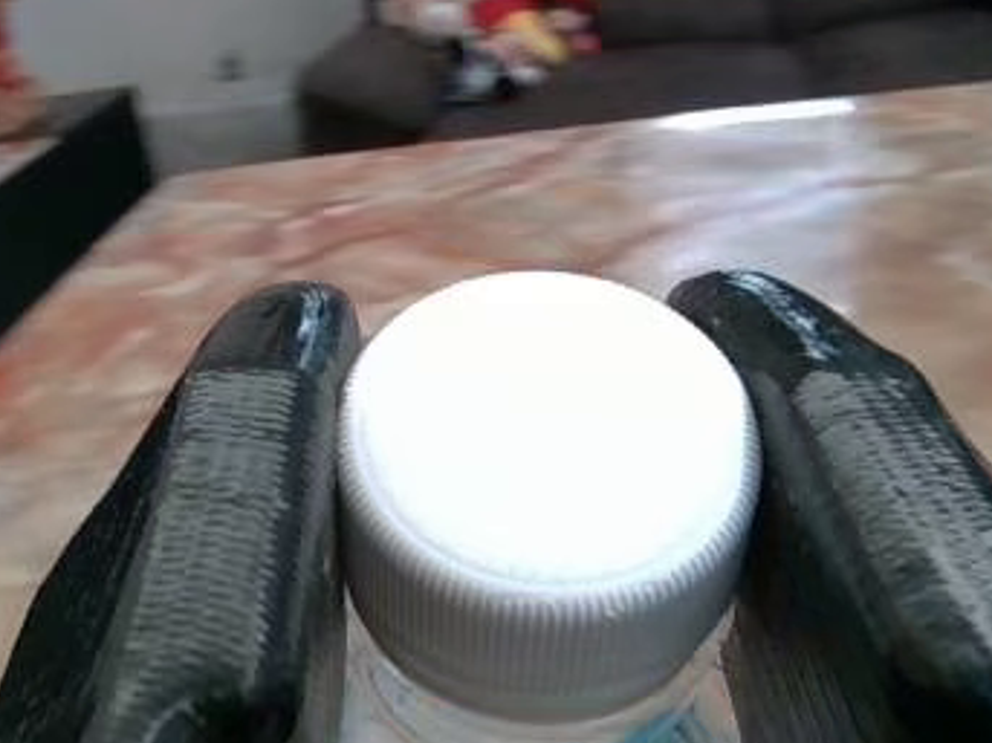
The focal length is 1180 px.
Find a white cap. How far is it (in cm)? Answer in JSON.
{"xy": [548, 437], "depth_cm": 7.8}
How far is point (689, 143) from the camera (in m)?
0.843
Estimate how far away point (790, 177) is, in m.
0.737
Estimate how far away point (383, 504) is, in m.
0.076
